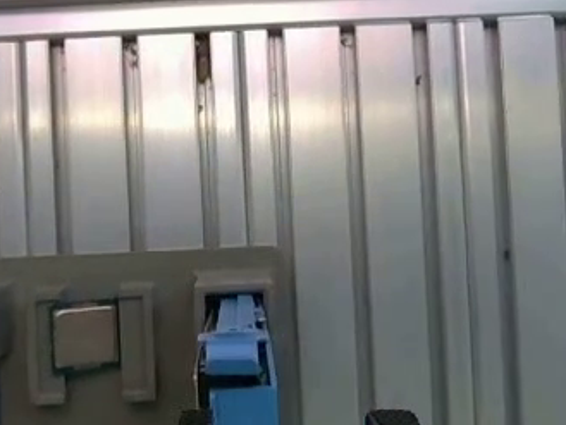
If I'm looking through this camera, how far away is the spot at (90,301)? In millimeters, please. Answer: Approximately 354 millimeters.
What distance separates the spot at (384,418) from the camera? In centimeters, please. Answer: About 15.1 centimeters from the camera.
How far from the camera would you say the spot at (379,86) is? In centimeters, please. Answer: Approximately 37.7 centimeters.
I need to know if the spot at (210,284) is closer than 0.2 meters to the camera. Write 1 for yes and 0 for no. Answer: 0
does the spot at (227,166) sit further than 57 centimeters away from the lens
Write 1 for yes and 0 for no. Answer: 0
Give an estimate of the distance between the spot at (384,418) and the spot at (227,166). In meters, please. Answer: They're about 0.238 meters apart.
